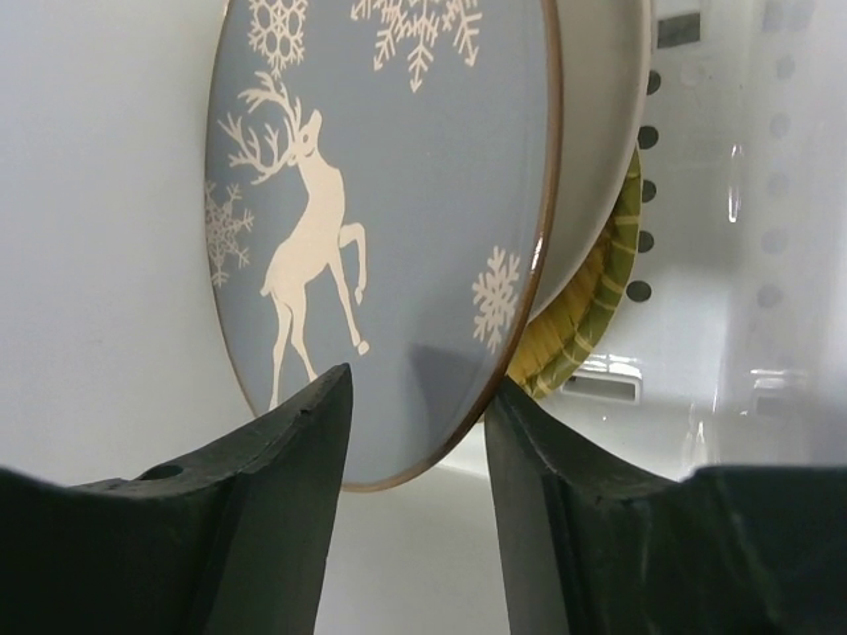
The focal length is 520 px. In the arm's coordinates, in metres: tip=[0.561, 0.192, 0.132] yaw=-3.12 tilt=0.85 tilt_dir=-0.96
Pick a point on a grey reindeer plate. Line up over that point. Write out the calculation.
Grey reindeer plate: at (385, 199)
Going straight down, the gripper lands at: (416, 378)
Gap right in the picture ≈ -0.019 m
Gap up in the picture ≈ 0.050 m
Picture right, in the arm's axes = (cos(yaw), sin(yaw)) = (cos(-3.12), sin(-3.12)) = (-1.000, -0.022)
Picture up, in the arm's axes = (-sin(yaw), cos(yaw)) = (0.022, -1.000)
Move = gap right × picture right + gap up × picture up = -0.019 × (-1.000, -0.022) + 0.050 × (0.022, -1.000) = (0.020, -0.050) m
New position = tip + move = (0.561, 0.192) + (0.020, -0.050) = (0.581, 0.142) m
Length of the move = √(0.020² + (-0.050)²) = 0.054 m
Already lined up (within 0.02 m)? 0.054 ≥ 0.02, so no
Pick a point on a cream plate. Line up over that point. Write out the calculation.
Cream plate: at (602, 159)
Going straight down, the gripper lands at: (416, 378)
Gap right in the picture ≈ 0.042 m
Gap up in the picture ≈ 0.060 m
Picture right, in the arm's axes = (cos(yaw), sin(yaw)) = (cos(-3.12), sin(-3.12)) = (-1.000, -0.022)
Picture up, in the arm's axes = (-sin(yaw), cos(yaw)) = (0.022, -1.000)
Move = gap right × picture right + gap up × picture up = 0.042 × (-1.000, -0.022) + 0.060 × (0.022, -1.000) = (-0.041, -0.061) m
New position = tip + move = (0.561, 0.192) + (-0.041, -0.061) = (0.520, 0.131) m
Length of the move = √((-0.041)² + (-0.061)²) = 0.073 m
Already lined up (within 0.02 m)? 0.073 ≥ 0.02, so no
